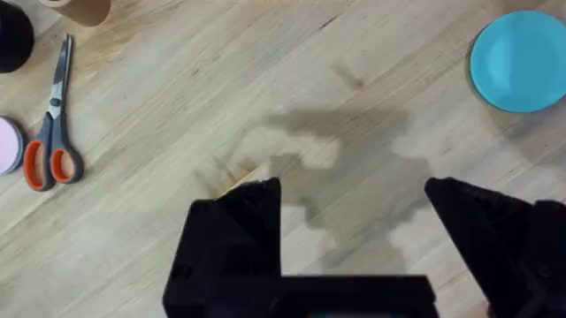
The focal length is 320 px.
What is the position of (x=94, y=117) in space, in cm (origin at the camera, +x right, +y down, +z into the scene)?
(-24.9, -6.1, 43.1)

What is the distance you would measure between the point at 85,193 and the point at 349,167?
0.353 meters

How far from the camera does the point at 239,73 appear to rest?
408 mm

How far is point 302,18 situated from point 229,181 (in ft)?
0.732

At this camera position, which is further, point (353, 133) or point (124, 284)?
point (124, 284)

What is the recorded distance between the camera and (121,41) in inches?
16.70

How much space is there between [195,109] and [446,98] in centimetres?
30.9

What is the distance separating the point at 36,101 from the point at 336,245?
0.445 meters

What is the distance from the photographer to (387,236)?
39.4cm

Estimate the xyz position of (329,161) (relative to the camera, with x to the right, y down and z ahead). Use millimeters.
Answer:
(61, -1, 399)

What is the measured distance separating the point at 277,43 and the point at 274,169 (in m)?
0.157

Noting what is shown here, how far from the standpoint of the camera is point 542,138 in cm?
37.3

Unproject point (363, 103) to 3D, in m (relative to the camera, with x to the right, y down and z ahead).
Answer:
(0.101, -0.071, 0.393)

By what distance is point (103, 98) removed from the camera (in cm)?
42.9

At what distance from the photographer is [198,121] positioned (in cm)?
41.6

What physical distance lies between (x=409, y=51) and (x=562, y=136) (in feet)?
0.656

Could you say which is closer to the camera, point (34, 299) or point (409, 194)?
point (409, 194)

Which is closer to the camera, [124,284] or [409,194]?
[409,194]

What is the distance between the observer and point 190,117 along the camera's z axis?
41.7 cm

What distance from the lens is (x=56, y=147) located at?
0.425m

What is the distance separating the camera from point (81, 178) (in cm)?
43.5
